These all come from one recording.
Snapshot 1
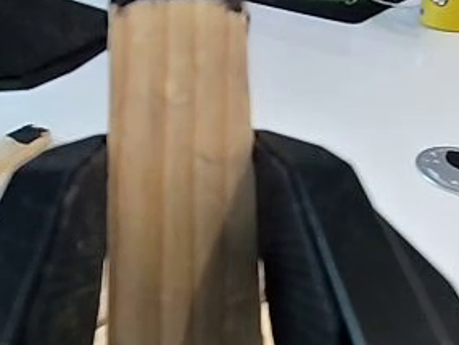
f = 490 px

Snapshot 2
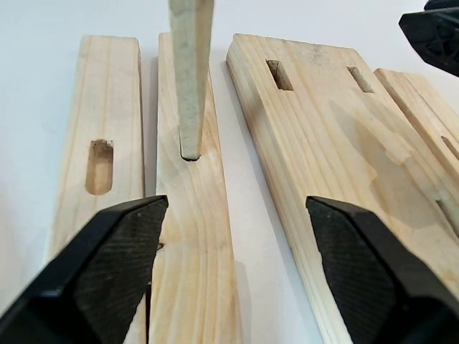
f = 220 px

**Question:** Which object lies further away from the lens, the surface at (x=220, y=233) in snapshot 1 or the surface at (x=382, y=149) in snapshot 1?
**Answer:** The surface at (x=382, y=149) in snapshot 1, by depth.

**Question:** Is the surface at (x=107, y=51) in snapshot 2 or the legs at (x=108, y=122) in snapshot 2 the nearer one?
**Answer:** I'd say the legs at (x=108, y=122) in snapshot 2.

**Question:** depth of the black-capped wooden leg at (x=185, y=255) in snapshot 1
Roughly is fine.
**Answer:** 9 cm.

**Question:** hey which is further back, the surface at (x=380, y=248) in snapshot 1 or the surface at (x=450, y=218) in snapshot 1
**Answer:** The surface at (x=450, y=218) in snapshot 1 is deeper.

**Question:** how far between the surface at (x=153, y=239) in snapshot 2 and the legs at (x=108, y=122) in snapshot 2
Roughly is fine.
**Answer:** Around 8 cm, point to point.

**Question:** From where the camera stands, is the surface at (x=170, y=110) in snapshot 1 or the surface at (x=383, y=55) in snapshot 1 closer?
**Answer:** I'd say the surface at (x=170, y=110) in snapshot 1.

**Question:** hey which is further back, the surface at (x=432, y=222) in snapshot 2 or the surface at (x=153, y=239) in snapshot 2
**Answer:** The surface at (x=432, y=222) in snapshot 2 lies farther out.

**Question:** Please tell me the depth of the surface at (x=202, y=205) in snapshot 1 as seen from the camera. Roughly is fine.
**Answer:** Roughly 9 cm.

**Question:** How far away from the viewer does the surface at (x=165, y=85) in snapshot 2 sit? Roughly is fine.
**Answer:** Depth: 15 cm.

